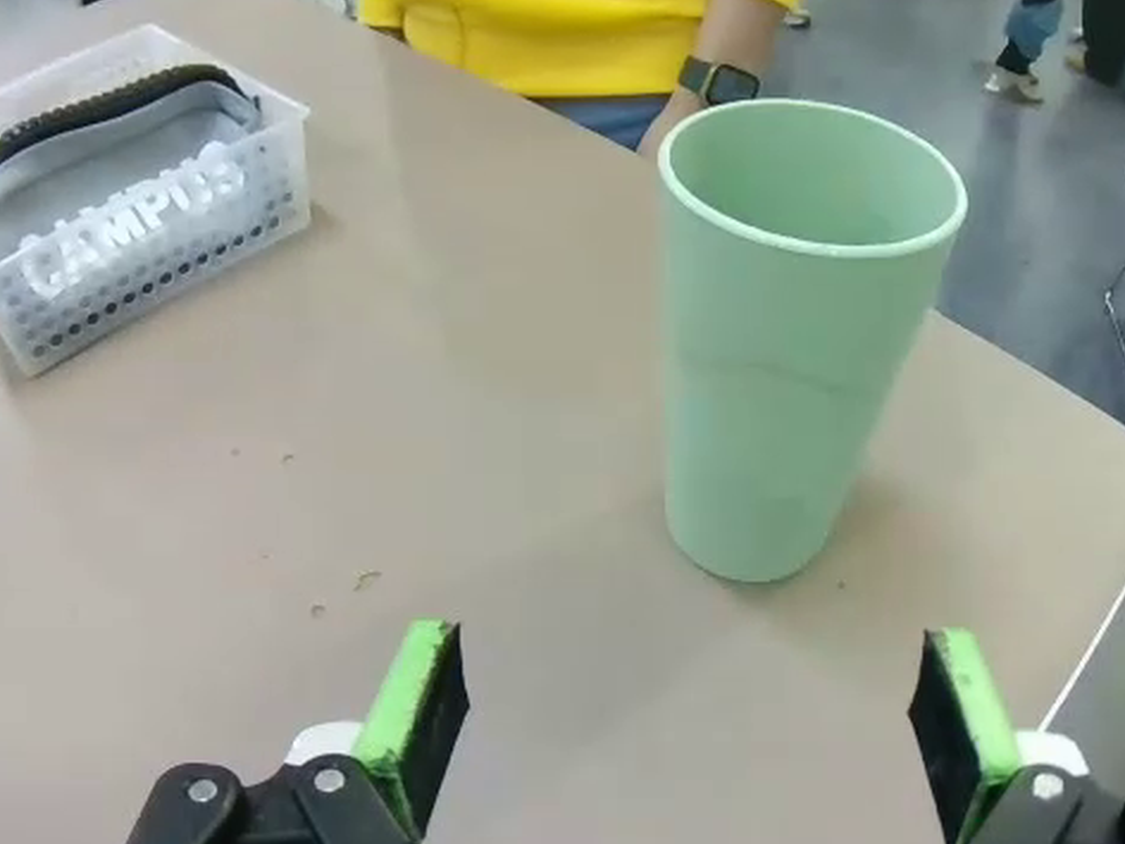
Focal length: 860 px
Judging by the image, how wide do you think the smooth pale green plastic cup seen at 806,339 is? In inches, please.
Roughly 3.0 in

